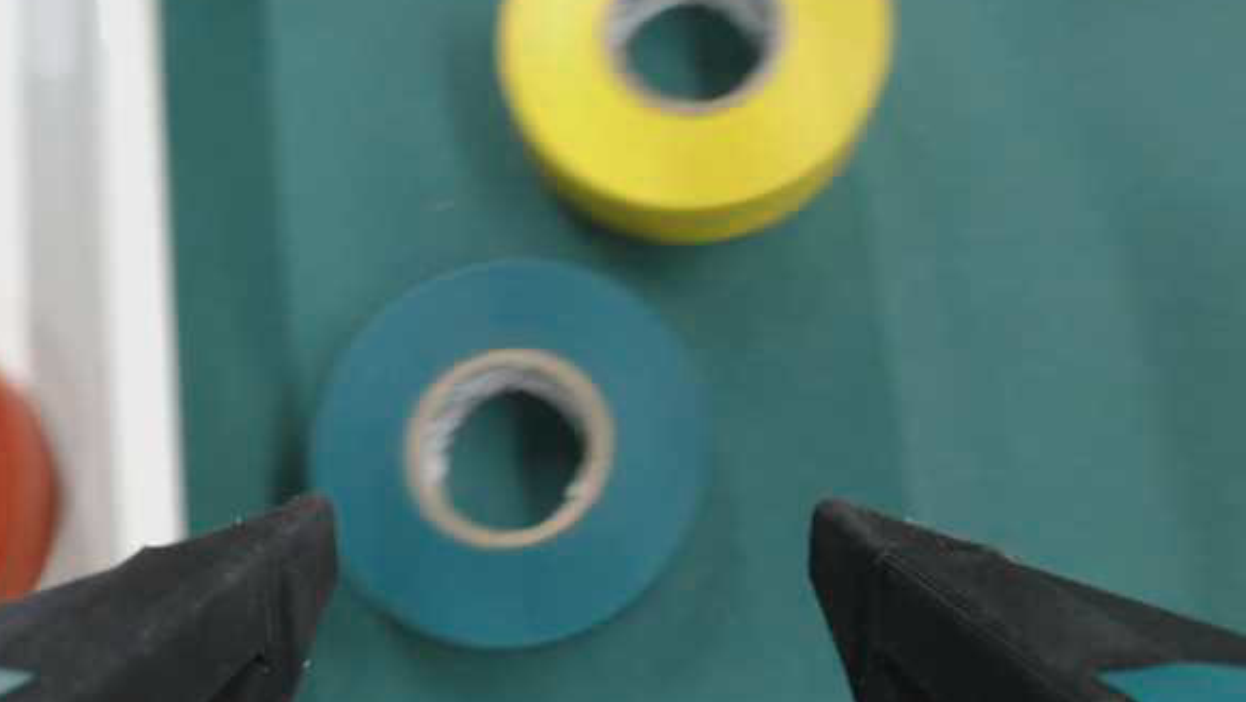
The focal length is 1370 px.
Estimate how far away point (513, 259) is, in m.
0.278
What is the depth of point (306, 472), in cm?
27.1
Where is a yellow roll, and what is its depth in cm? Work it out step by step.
Position in the image: (666, 169)
Opposite edges: (511, 106), (872, 106)
Span in the image = 872 − 511 = 361 px
True span ≈ 6.9 cm
Depth = focal length × true span ÷ span in the image = 1370 × 6.9 ÷ 361 = 26.2 cm
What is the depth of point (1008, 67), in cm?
27.9
